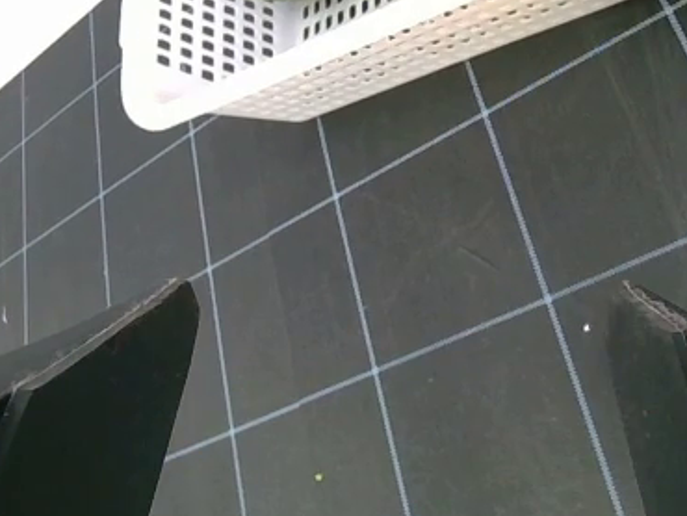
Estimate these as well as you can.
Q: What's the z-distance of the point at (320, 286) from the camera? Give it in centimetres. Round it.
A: 43
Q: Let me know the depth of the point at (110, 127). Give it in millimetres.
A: 596
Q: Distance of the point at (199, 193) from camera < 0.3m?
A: no
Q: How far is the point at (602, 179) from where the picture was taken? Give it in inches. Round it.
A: 13
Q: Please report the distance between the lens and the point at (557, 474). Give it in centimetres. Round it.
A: 32
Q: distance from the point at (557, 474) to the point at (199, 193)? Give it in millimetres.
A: 306
